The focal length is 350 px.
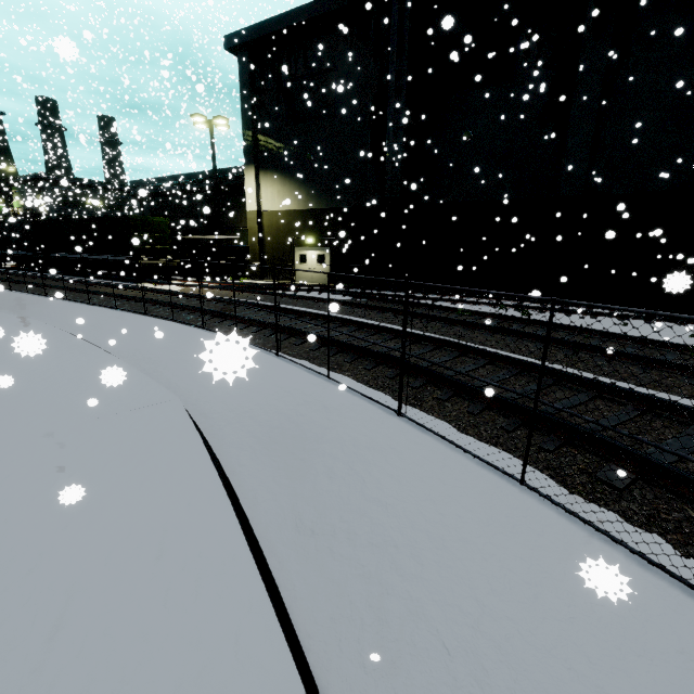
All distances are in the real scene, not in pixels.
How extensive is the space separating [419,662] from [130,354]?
8.67 metres

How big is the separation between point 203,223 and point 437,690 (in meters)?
34.5

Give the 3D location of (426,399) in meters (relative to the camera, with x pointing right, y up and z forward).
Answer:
(1.37, -0.90, 5.96)

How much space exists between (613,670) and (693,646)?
0.66m

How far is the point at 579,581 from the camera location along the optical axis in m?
2.76

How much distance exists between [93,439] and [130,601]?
2652 mm

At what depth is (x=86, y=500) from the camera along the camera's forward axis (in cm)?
331

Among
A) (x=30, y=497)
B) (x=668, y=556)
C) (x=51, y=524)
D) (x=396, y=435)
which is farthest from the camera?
(x=396, y=435)

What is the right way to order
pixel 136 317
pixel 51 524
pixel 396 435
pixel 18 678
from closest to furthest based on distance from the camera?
pixel 18 678 < pixel 51 524 < pixel 396 435 < pixel 136 317

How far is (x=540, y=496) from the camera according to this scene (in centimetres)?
367

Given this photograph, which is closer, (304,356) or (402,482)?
(402,482)

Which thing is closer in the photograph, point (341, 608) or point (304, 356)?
point (341, 608)

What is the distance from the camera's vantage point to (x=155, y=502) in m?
3.29

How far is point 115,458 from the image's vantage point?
13.0 ft

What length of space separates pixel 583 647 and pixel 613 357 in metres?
7.56

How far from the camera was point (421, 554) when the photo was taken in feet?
9.79

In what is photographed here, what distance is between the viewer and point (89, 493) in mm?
3395

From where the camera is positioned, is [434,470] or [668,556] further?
[434,470]

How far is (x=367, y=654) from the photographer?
8.01 ft

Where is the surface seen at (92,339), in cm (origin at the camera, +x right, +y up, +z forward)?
(-722, 20, 985)

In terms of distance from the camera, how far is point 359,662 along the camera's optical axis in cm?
242

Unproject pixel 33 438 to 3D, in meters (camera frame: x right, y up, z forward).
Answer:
(-3.95, -1.15, 4.36)

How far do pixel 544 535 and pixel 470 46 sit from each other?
22174 mm
